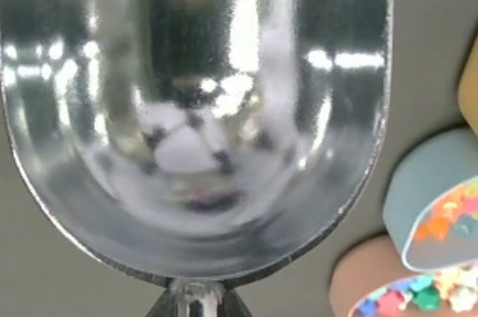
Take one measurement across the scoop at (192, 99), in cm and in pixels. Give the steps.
Real size ≈ 6.3 cm
Endpoints: (3, 99), (385, 99)
Size in pixels = 385 - 3 = 382 px
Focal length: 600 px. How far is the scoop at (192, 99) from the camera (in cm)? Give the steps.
Depth = focal length × real size / size in pixels = 600 × 6.3 / 382 = 9.9 cm
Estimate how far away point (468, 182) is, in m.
0.33
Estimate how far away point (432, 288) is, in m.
0.49
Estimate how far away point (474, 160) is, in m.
0.33
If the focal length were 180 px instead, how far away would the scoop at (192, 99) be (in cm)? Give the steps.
Depth = focal length × real size / size in pixels = 180 × 6.3 / 382 = 3.0 cm
